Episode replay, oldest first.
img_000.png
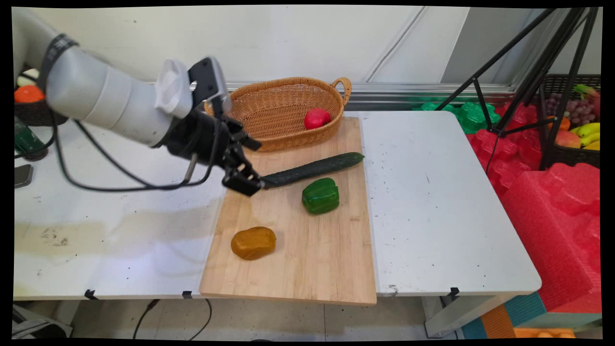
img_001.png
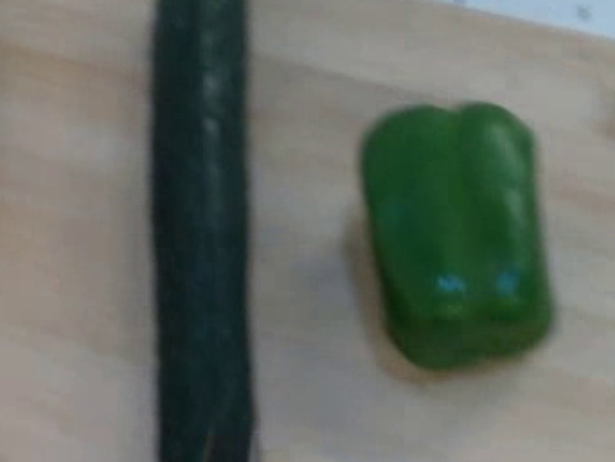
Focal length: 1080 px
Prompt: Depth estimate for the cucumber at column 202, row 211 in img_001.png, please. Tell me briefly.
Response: Estimated at 400 millimetres.

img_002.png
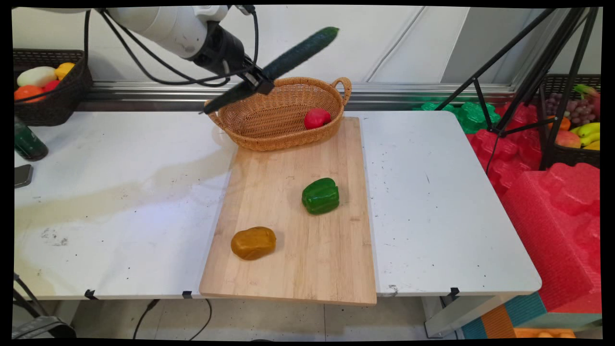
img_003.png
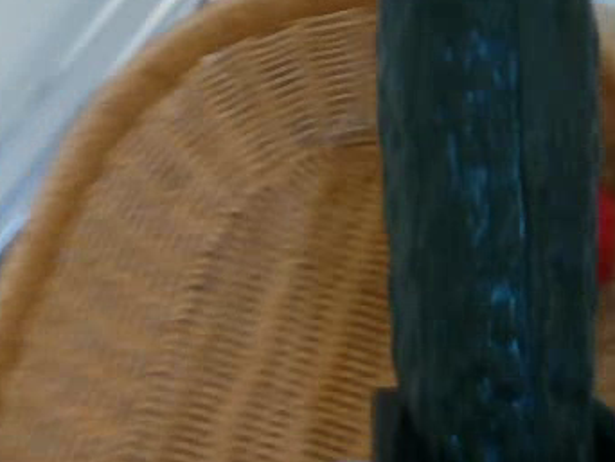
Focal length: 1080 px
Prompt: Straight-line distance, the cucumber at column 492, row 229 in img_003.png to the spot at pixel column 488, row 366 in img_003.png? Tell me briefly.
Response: It comes to 19 millimetres.

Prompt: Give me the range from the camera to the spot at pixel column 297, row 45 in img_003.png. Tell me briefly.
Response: Approximately 481 millimetres.

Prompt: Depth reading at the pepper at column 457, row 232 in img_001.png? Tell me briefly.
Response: It's roughly 355 millimetres from the lens.

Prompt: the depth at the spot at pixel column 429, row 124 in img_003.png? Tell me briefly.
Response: Roughly 151 millimetres from the viewpoint.

